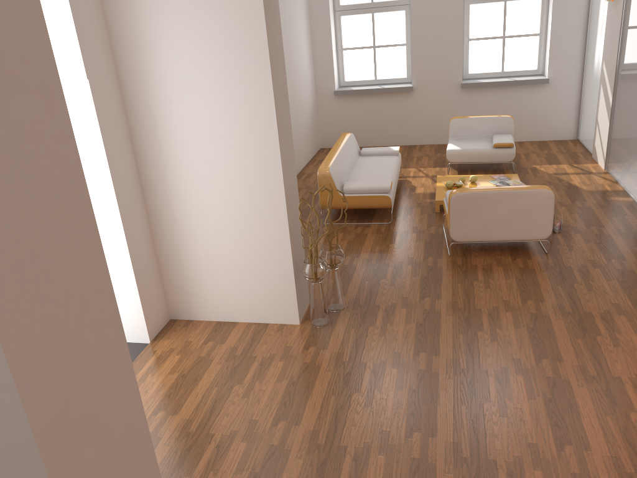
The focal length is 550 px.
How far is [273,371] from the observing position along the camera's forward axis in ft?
12.5

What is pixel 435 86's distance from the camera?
29.9 ft

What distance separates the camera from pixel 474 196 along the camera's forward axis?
4.97m

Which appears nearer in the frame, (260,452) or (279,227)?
(260,452)

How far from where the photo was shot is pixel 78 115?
3.67 m

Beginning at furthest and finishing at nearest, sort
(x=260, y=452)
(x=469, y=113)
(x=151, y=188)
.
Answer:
(x=469, y=113) → (x=151, y=188) → (x=260, y=452)

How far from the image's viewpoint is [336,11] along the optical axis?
9.30 metres

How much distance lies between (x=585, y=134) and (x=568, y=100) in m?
0.68

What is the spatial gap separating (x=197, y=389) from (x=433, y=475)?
65.2 inches

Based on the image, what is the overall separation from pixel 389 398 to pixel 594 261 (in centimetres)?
263

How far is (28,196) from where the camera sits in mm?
1544

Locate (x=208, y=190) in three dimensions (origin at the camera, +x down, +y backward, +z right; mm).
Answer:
(-356, -4072, -815)

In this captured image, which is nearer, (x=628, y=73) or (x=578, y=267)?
(x=578, y=267)

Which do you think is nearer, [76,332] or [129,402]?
[76,332]

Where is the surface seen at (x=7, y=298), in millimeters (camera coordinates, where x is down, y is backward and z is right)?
(158, -1471, -830)

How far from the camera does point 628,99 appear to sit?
21.1ft

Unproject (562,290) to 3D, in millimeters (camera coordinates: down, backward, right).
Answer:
(419, -4507, 1990)

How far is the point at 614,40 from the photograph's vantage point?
6.90 metres

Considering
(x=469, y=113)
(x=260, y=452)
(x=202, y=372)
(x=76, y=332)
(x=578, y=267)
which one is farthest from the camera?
(x=469, y=113)

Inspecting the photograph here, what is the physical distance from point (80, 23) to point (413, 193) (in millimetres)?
4632

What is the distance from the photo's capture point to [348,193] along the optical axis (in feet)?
20.3

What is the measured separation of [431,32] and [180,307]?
6458 millimetres

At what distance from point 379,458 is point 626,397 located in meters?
1.54
